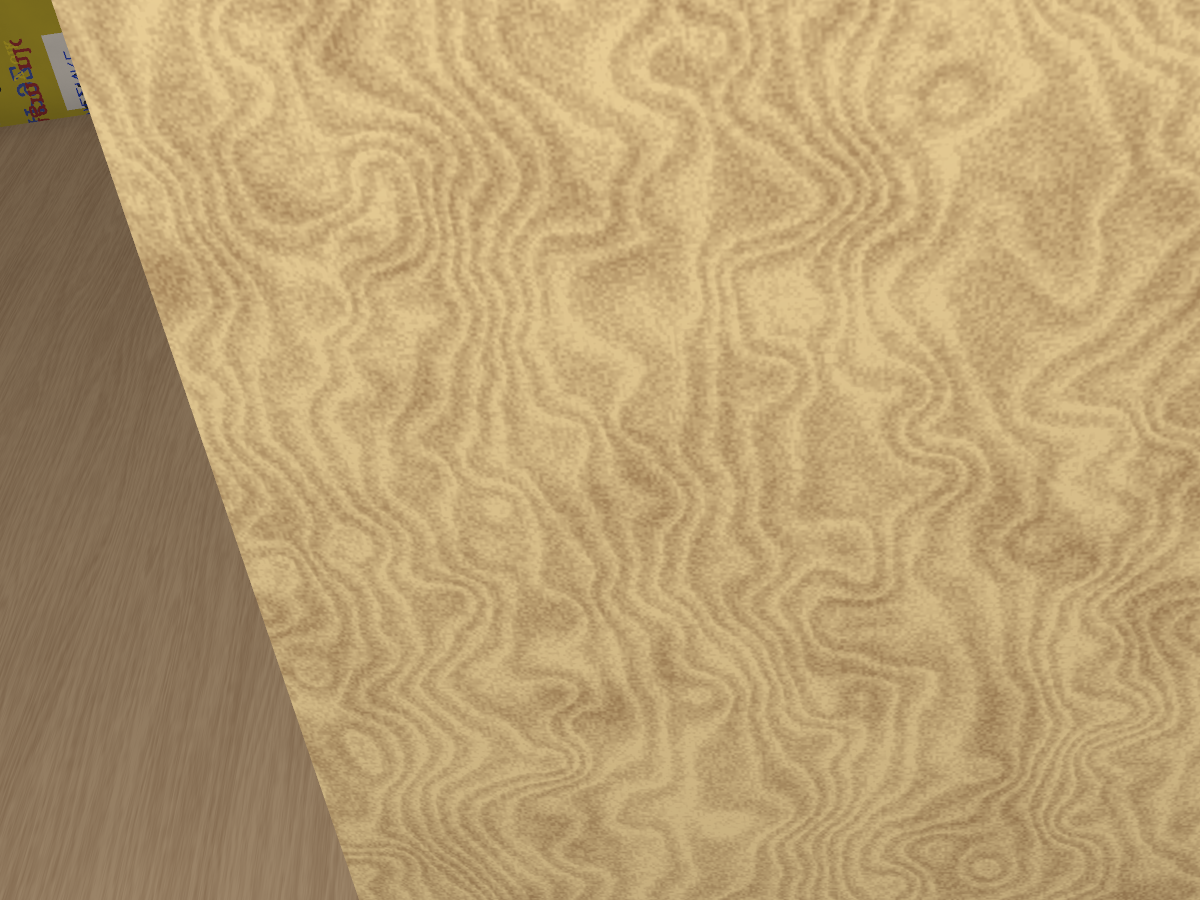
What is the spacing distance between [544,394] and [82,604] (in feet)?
2.019

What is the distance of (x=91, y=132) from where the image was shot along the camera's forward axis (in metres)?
1.256

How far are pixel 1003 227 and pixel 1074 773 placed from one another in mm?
78

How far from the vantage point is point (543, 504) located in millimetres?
164

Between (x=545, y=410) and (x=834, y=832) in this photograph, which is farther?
(x=834, y=832)

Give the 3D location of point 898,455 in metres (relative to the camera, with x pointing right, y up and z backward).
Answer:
(0.032, -0.001, -0.155)

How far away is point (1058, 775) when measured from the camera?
181 mm

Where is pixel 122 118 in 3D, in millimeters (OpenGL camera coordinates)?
(-47, 33, -141)

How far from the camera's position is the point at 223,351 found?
0.156m

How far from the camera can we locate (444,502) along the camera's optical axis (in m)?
0.165

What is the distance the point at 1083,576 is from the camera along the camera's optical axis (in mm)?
162

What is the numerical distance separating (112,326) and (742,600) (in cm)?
85.8

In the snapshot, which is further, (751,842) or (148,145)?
(751,842)

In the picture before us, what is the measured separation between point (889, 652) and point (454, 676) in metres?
0.055

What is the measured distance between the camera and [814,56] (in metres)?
0.130

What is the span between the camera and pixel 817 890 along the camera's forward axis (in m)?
0.199

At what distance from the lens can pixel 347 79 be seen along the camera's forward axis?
0.136 meters

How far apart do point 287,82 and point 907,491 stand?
0.256ft

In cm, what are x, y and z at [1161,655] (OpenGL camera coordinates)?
(6.6, -2.4, -16.8)

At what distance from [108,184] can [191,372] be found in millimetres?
1076

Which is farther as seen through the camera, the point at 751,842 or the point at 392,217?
the point at 751,842
